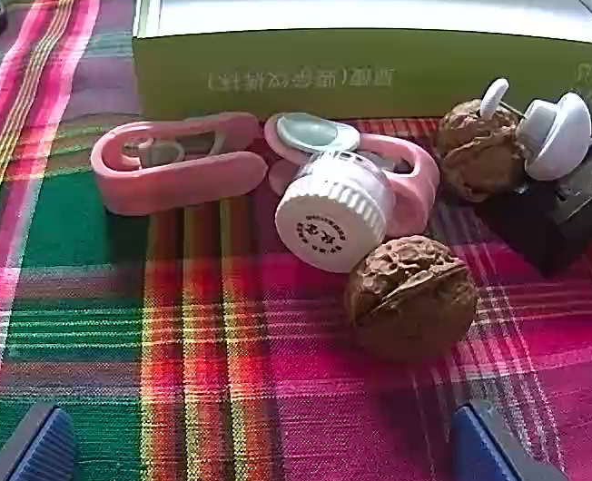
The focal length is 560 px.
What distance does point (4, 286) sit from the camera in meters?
0.14

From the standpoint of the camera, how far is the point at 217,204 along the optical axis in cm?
16.0

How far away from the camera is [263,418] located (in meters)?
0.12

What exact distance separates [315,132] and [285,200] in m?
0.03

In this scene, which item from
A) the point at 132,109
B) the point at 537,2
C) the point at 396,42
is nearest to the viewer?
the point at 396,42

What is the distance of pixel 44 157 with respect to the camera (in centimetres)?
17.1

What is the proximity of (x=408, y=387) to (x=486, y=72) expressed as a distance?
0.11m

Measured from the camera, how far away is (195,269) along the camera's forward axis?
14.5cm

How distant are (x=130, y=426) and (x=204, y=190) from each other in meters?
0.07

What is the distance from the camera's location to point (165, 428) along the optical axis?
11.6 centimetres

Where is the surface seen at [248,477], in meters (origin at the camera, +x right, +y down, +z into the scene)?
(-0.010, 0.050, 0.110)

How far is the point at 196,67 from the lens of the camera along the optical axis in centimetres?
16.3

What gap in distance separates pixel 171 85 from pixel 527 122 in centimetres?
10.5

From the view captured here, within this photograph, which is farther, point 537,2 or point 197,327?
point 537,2

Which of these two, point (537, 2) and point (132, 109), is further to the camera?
point (537, 2)

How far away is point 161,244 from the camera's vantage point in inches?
5.91

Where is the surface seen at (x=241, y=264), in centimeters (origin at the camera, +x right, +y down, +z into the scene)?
(-1.4, 0.6, 14.6)
